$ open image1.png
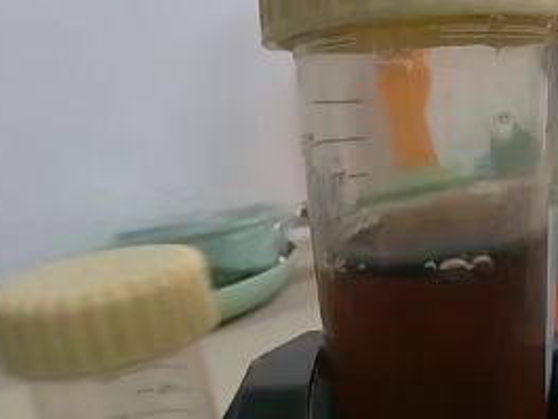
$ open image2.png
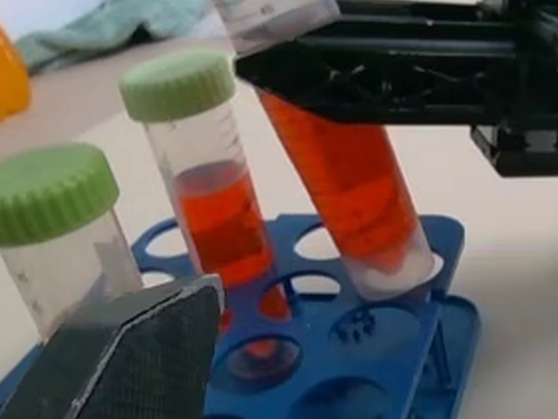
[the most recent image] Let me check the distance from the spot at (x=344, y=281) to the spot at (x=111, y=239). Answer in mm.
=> 85 millimeters
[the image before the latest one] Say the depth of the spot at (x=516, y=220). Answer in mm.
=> 76 millimeters
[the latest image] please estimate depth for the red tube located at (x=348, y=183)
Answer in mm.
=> 233 millimeters
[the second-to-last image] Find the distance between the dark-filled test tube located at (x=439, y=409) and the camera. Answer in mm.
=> 76 millimeters
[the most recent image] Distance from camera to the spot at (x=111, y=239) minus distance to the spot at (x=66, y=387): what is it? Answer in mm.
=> 131 millimeters
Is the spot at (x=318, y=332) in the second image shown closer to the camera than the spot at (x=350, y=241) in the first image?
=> No
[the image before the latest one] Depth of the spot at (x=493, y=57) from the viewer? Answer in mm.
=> 74 millimeters
